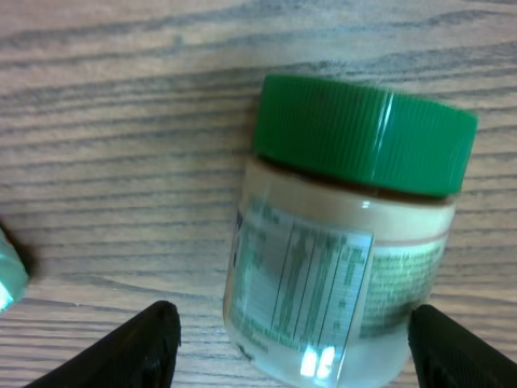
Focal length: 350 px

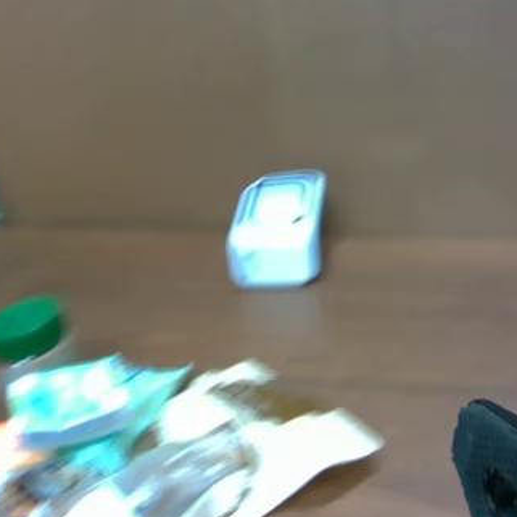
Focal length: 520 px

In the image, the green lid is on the left.
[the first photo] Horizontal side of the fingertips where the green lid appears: right
